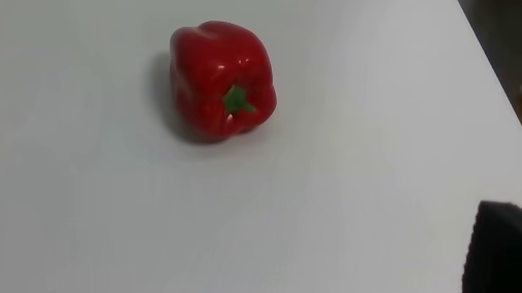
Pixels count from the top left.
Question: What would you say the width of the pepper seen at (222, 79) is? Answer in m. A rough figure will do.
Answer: About 0.07 meters

